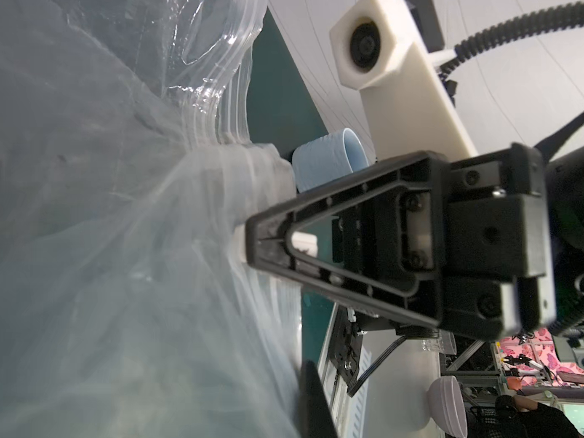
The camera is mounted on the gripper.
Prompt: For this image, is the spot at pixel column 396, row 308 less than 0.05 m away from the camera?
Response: No.

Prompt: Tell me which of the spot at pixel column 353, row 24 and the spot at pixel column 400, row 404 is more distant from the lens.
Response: spot at pixel column 400, row 404

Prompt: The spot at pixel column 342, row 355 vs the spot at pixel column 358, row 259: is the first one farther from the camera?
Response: Yes.

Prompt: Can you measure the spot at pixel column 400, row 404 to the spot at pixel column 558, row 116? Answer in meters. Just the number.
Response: 0.562

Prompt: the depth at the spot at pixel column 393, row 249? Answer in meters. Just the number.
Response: 0.124

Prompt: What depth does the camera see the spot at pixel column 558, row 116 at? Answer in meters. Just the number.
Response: 0.485

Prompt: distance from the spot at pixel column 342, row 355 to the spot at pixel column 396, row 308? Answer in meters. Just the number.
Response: 0.309

